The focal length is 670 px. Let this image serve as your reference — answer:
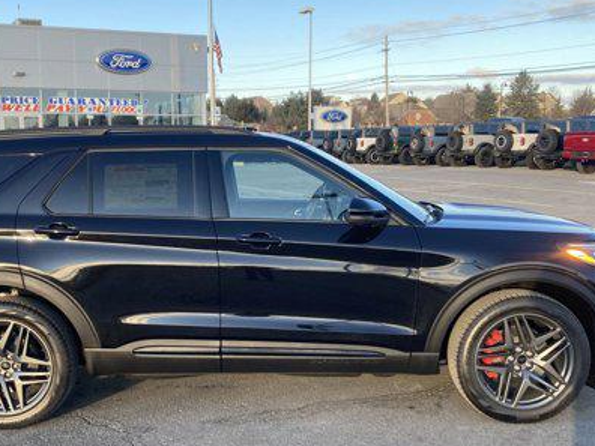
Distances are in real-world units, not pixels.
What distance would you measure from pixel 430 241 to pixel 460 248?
0.58 feet

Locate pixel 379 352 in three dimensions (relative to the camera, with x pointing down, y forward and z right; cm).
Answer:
(75, 387, 47)

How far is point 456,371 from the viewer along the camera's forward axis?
12.9 feet

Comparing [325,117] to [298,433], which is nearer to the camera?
[298,433]

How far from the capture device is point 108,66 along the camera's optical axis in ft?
108

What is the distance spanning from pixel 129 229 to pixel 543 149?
25093 millimetres

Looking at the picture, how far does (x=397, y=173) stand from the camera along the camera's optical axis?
26993 mm

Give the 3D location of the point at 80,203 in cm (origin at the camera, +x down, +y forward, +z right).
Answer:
(-12, 384, -127)

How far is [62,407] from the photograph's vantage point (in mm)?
3978

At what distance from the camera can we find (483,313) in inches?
154

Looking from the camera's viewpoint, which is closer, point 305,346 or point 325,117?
point 305,346

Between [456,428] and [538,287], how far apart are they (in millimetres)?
976

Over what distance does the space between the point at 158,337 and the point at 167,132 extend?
1235 millimetres

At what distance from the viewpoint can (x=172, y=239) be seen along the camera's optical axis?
3770 millimetres

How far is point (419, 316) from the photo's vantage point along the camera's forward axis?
3.88 meters

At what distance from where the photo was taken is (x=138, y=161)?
3.93 m

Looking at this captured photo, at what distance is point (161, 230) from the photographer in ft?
12.4

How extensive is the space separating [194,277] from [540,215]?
2448 millimetres

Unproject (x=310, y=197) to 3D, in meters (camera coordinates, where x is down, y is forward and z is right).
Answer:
(-0.15, 4.09, 0.07)

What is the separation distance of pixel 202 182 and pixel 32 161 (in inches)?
40.1
